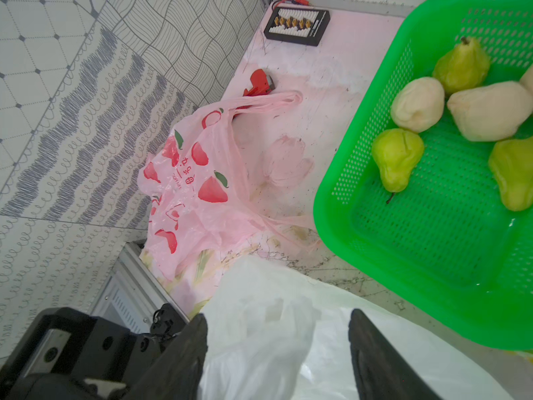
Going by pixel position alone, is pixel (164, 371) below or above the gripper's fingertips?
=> Pixel (164, 371) appears below the gripper's fingertips in the 2D image.
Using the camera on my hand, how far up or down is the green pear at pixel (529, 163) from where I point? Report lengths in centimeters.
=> Roughly 0.3 cm up.
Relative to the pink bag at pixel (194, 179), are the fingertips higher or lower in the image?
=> In the image, the fingertips appear lower than the pink bag at pixel (194, 179).
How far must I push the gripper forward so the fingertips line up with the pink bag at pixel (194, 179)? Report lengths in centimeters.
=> 30.9 cm along the approach axis.
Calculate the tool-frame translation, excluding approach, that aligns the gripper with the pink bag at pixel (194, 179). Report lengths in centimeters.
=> The in-plane displacement from the gripper axis to the pink bag at pixel (194, 179) amounts to 15.2 cm left and 6.8 cm down.
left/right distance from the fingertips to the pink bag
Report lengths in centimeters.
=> From here, 15.2 cm left.
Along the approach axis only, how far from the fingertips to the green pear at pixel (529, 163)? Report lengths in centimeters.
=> The green pear at pixel (529, 163) is 18.7 cm ahead.
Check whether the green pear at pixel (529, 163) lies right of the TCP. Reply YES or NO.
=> YES
